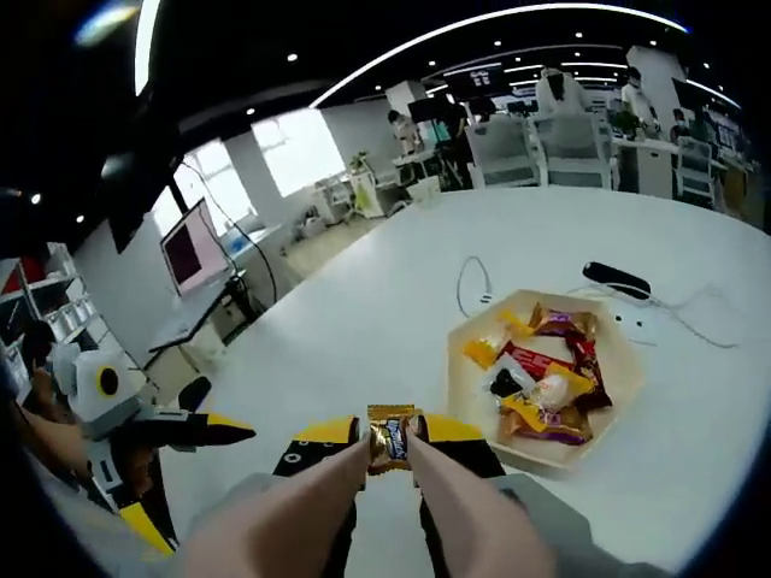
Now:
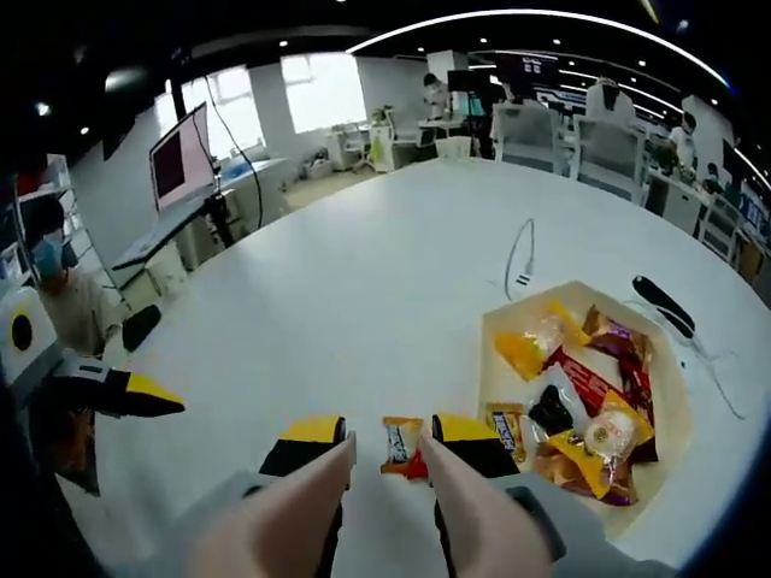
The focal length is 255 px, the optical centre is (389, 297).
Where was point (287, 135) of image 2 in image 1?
[275, 200]
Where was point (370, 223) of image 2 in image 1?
[366, 280]
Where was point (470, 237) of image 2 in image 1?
[444, 274]
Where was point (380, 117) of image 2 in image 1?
[357, 165]
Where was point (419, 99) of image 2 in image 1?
[389, 137]
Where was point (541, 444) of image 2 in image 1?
[501, 407]
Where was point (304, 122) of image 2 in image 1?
[287, 184]
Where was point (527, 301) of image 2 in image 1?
[481, 315]
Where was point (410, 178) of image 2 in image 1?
[394, 229]
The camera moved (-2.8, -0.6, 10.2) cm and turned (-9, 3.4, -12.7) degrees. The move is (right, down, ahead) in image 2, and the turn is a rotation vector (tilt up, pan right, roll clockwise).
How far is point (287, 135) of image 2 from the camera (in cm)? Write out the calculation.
Same point in image 1: (275, 200)
Lens distortion: too large to triangulate
Estimated depth ≈ 367.0 cm
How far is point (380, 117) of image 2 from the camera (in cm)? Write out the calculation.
Same point in image 1: (357, 165)
Lens distortion: too large to triangulate
Estimated depth ≈ 301.9 cm
